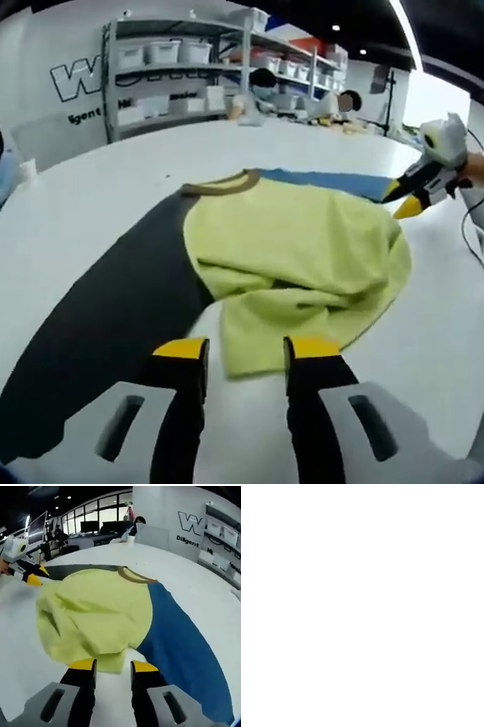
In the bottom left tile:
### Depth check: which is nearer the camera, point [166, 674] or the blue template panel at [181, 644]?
point [166, 674]

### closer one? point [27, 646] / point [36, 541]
point [27, 646]

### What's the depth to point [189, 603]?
roughly 24.2 centimeters

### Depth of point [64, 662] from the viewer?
roughly 12.0 centimeters

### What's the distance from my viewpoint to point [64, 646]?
roughly 13.8 centimeters

